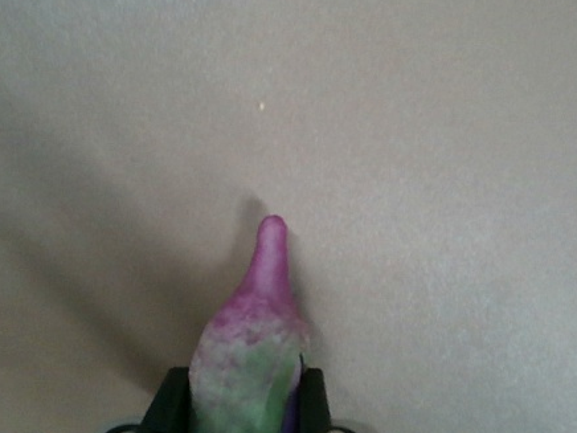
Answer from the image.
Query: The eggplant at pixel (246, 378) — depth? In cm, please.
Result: It's roughly 13.4 centimetres from the lens.
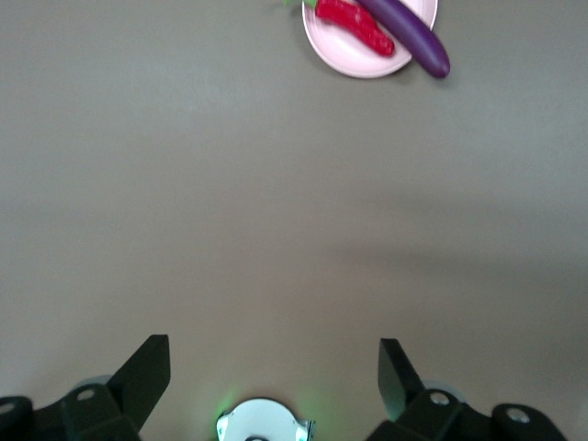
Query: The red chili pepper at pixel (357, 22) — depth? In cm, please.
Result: It's roughly 51.9 centimetres from the lens.
